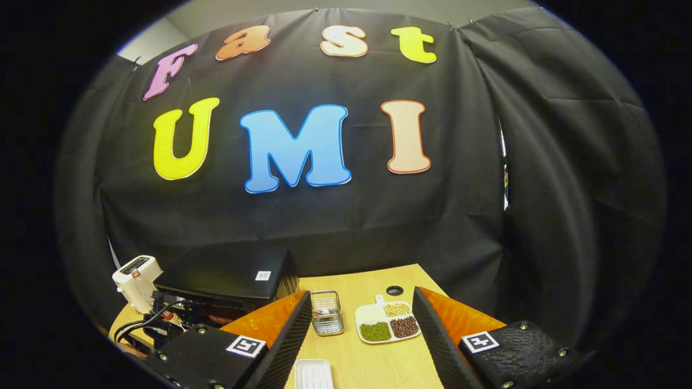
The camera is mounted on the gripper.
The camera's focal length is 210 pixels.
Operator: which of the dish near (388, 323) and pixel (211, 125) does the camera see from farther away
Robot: I think pixel (211, 125).
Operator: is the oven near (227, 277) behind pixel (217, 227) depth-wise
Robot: no
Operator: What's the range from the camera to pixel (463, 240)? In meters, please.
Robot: Somewhere near 0.669m.
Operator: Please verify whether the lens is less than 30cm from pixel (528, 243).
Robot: no
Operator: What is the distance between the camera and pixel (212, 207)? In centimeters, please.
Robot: 59.8cm or so.
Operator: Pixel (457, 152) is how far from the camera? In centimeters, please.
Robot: It's roughly 65.4cm from the lens.
